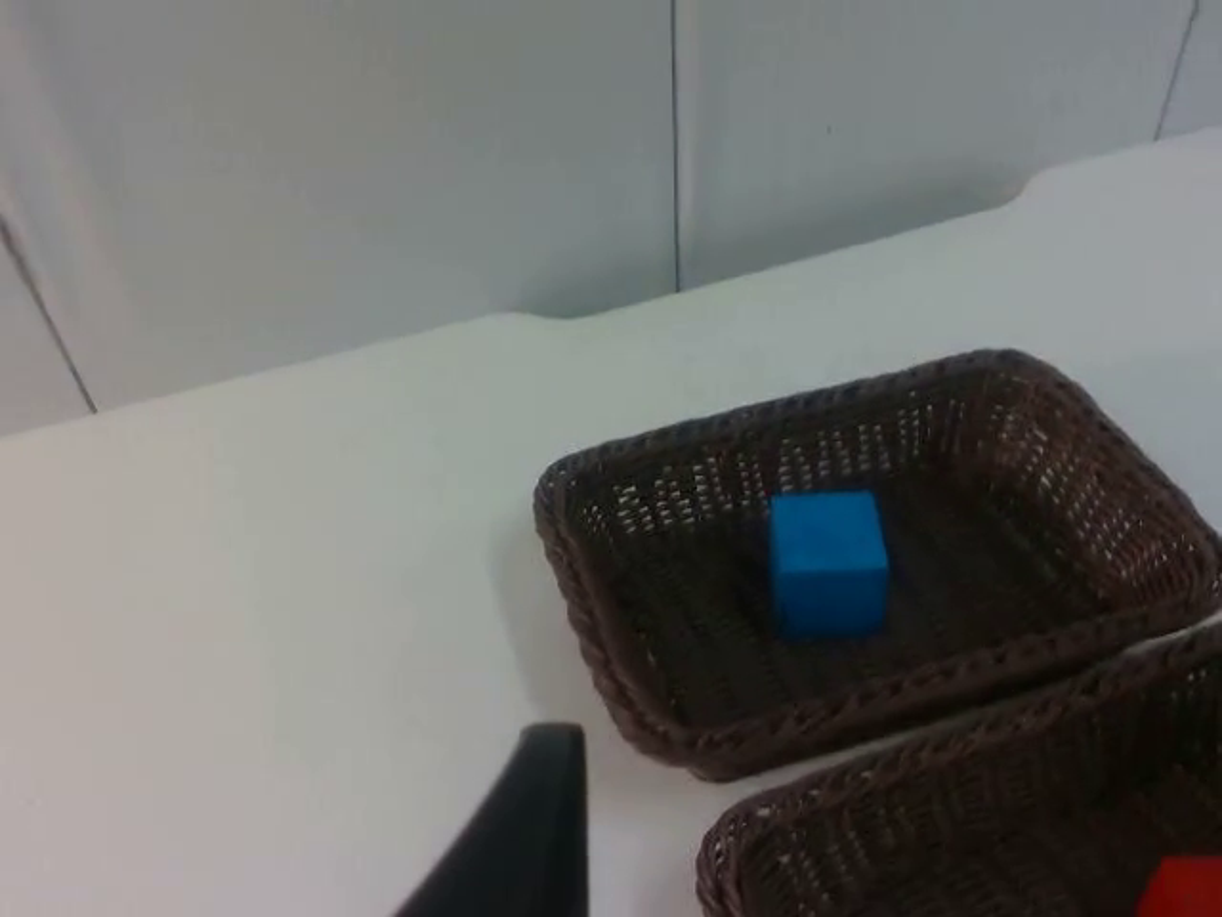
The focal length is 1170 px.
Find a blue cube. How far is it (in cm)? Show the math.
Location: (829, 553)
Endpoints: (825, 494), (833, 635)
Span in pixels = sqrt((833 - 825)**2 + (635 - 494)**2) = 141 px
True span ~ 6.9 cm
Depth = focal length * true span / span in pixels = 1170 * 6.9 / 141 = 57.3 cm
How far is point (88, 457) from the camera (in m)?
0.71
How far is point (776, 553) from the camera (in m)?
0.55
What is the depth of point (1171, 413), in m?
0.69
